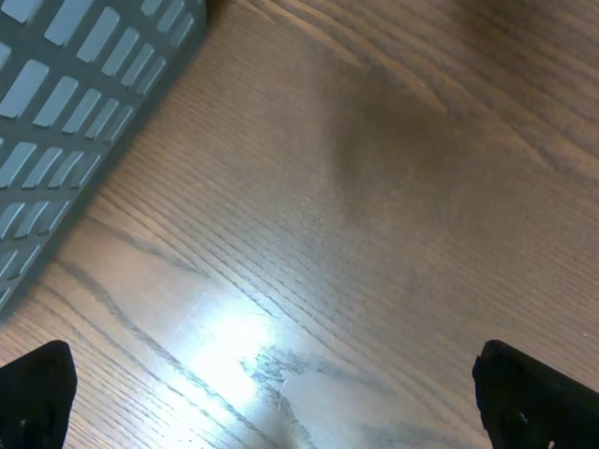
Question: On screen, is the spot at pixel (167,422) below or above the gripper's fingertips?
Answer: Below.

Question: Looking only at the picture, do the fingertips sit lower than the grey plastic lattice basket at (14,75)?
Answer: Yep.

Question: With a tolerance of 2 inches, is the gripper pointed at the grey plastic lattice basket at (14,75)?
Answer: Nope.

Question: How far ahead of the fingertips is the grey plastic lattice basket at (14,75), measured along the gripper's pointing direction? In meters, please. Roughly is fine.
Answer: 0.10 meters.

